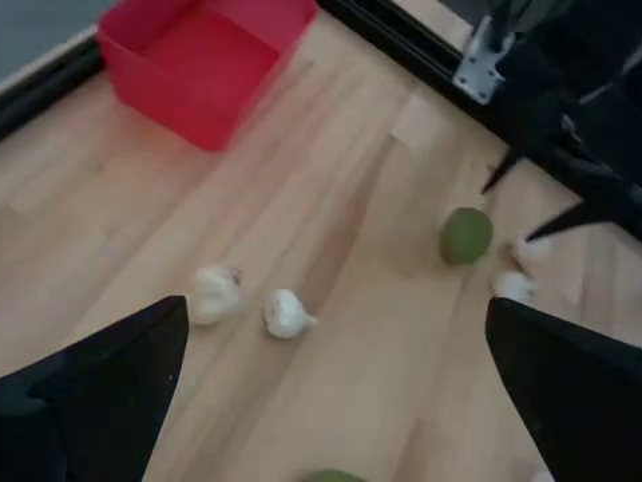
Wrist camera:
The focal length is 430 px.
<question>Scanning the photo from its left edge to its right, does the centre come after or before the green fruit at x=467, y=229?</question>
<answer>before</answer>
<question>Which side of the white bulb at x=514, y=287 do I nudge, right or left, so it ends up closer to the middle of the image?</question>
<answer>right</answer>
<question>With the camera turned upside down around its lens axis, which side of the green fruit at x=467, y=229 would the garlic bulb at x=289, y=320 be on, left or right?</question>
<answer>right</answer>
<question>A point one quarter of the way from the white bulb at x=514, y=287 toward the garlic bulb at x=289, y=320 lies on which side of the white bulb at x=514, y=287, left or right?</question>
<answer>left</answer>
<question>If the photo is revealed on screen with a downward wipe, which of the green fruit at x=467, y=229 or the garlic bulb at x=289, y=320 shows up first?</question>
<answer>the green fruit</answer>
